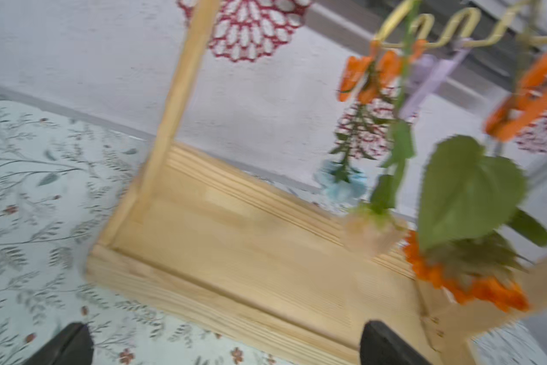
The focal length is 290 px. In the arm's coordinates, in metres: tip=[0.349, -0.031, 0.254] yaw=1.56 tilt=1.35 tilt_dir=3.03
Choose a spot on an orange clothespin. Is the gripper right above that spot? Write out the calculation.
Orange clothespin: at (533, 99)
Spot straight below the gripper: below the picture
Error right in the picture ~ 0.165 m
Error up in the picture ~ 0.124 m
Picture right, in the arm's axes = (cos(yaw), sin(yaw)) = (cos(1.56), sin(1.56)) = (0.011, 1.000)
Picture up, in the arm's axes = (-sin(yaw), cos(yaw)) = (-1.000, 0.011)
Move = error right * picture right + error up * picture up = 0.165 * (0.011, 1.000) + 0.124 * (-1.000, 0.011) = (-0.122, 0.166) m
Goal = tip + move = (0.349, -0.031) + (-0.122, 0.166) = (0.227, 0.135) m
Distance to move = sqrt((-0.122)**2 + 0.166**2) = 0.206 m
Lined up (within 0.02 m)? 0.206 >= 0.02, so no
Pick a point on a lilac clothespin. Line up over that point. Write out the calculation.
Lilac clothespin: at (435, 72)
Spot straight below the gripper: below the picture
Error right in the picture ~ 0.176 m
Error up in the picture ~ 0.219 m
Picture right, in the arm's axes = (cos(yaw), sin(yaw)) = (cos(1.56), sin(1.56)) = (0.011, 1.000)
Picture up, in the arm's axes = (-sin(yaw), cos(yaw)) = (-1.000, 0.011)
Move = error right * picture right + error up * picture up = 0.176 * (0.011, 1.000) + 0.219 * (-1.000, 0.011) = (-0.217, 0.178) m
Goal = tip + move = (0.349, -0.031) + (-0.217, 0.178) = (0.132, 0.147) m
Distance to move = sqrt((-0.217)**2 + 0.178**2) = 0.281 m
Lined up already (within 0.02 m)? 0.281 >= 0.02, so no
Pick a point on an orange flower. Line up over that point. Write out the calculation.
Orange flower: at (487, 289)
Spot straight below the gripper: below the picture
Error right in the picture ~ 0.228 m
Error up in the picture ~ 0.076 m
Picture right, in the arm's axes = (cos(yaw), sin(yaw)) = (cos(1.56), sin(1.56)) = (0.011, 1.000)
Picture up, in the arm's axes = (-sin(yaw), cos(yaw)) = (-1.000, 0.011)
Move = error right * picture right + error up * picture up = 0.228 * (0.011, 1.000) + 0.076 * (-1.000, 0.011) = (-0.073, 0.229) m
Goal = tip + move = (0.349, -0.031) + (-0.073, 0.229) = (0.276, 0.198) m
Distance to move = sqrt((-0.073)**2 + 0.229**2) = 0.240 m
Lined up already (within 0.02 m)? 0.240 >= 0.02, so no
